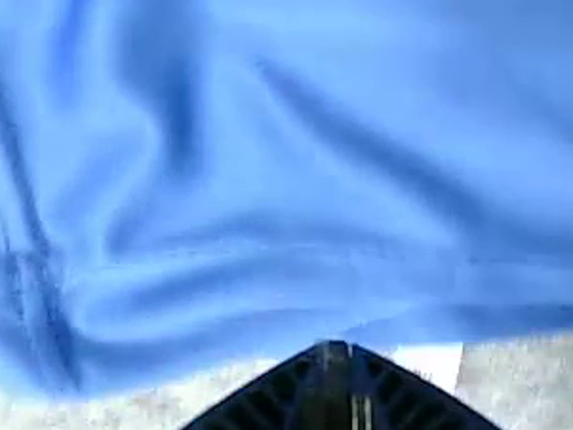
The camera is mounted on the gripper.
| the surface at (x=288, y=196) observed depth (millimeters) | 173 |
| farther one between the surface at (x=273, y=332) and the surface at (x=139, y=99) | surface at (x=273, y=332) |
| distance from the surface at (x=288, y=196) to the surface at (x=139, y=99) (millimeters) | 34 |
| estimated depth of the surface at (x=109, y=371) (millimeters) | 203 |
| distance the surface at (x=276, y=330) to the surface at (x=273, y=332) (millimeters) | 1 |
| the surface at (x=276, y=330) camera distance (millimeters) | 192 |
| the surface at (x=138, y=415) observed depth (millimeters) | 210 |
